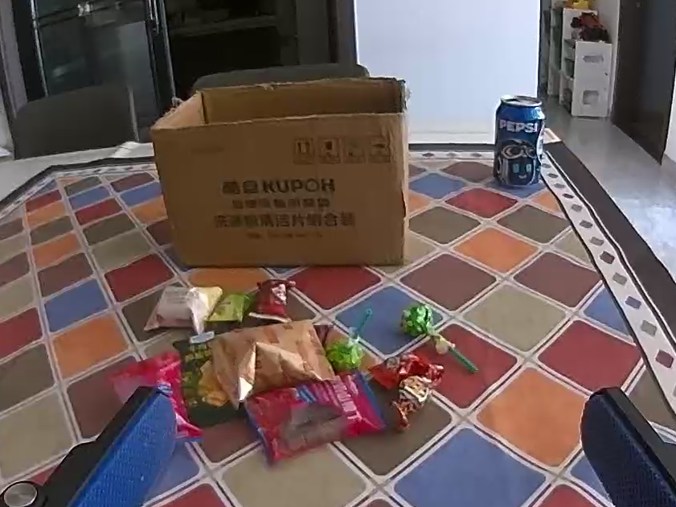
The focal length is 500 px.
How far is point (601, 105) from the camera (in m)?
3.433
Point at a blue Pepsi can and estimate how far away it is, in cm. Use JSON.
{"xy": [521, 117], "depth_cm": 57.6}
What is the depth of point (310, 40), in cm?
170.9
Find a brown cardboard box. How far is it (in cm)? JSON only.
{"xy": [271, 172], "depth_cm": 42.5}
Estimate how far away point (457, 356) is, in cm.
35.5
